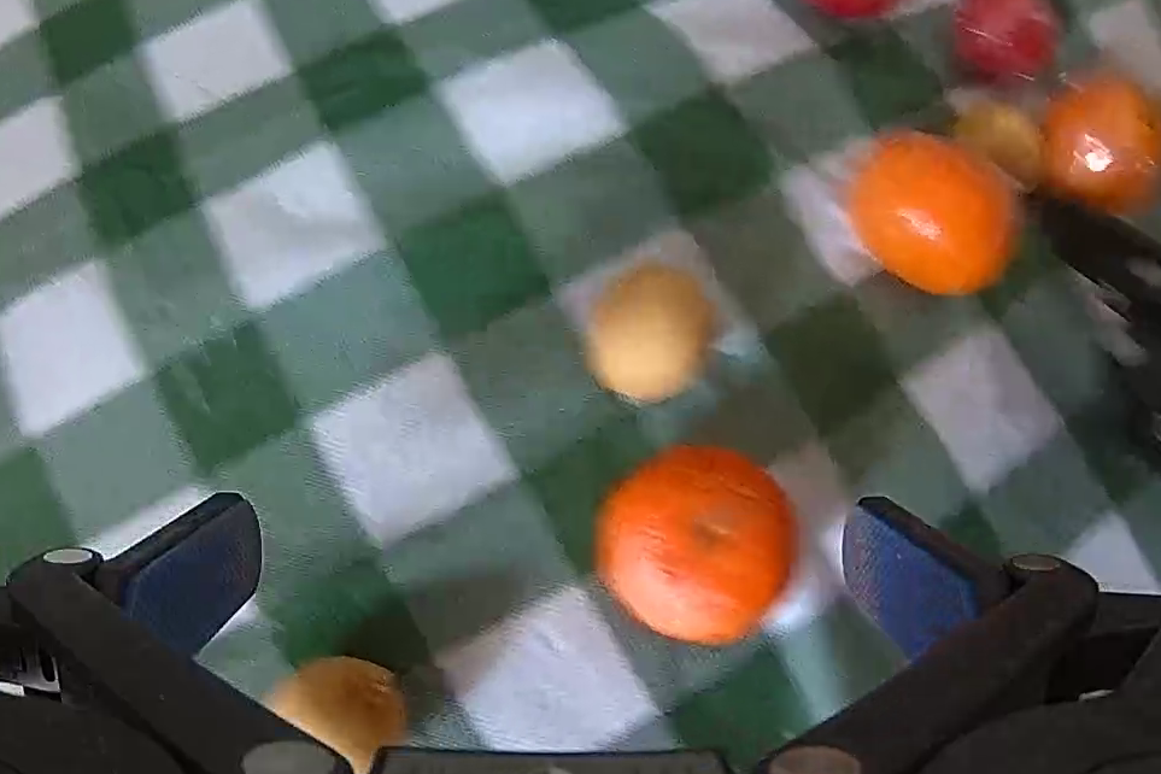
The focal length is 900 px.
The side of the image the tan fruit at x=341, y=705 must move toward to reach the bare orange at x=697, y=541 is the right.
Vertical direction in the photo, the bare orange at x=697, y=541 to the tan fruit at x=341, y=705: down.
